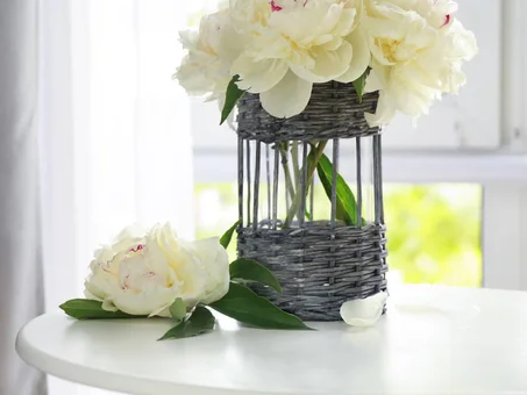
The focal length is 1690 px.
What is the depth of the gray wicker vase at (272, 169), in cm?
160.7
